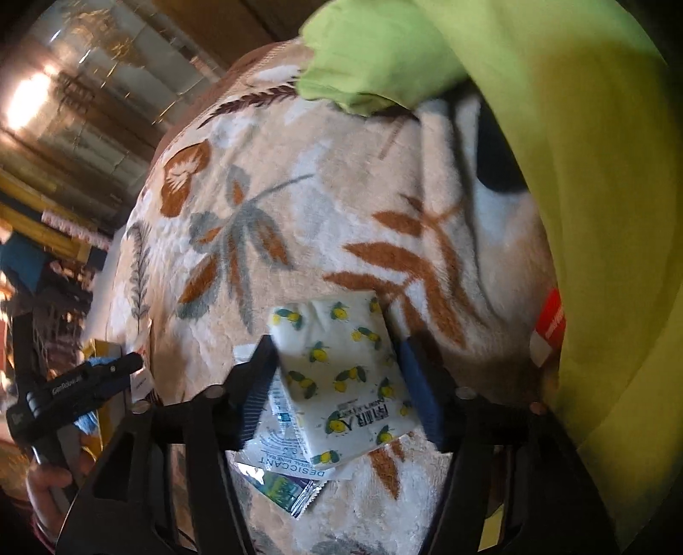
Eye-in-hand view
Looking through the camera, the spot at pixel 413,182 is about 141 mm away.
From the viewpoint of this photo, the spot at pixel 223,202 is 225 mm away.
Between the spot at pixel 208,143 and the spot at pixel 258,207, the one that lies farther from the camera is the spot at pixel 208,143.
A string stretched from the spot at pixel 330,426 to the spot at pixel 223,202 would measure 214 mm.
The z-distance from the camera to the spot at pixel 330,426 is 95 mm.
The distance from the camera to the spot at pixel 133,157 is 1020 mm.
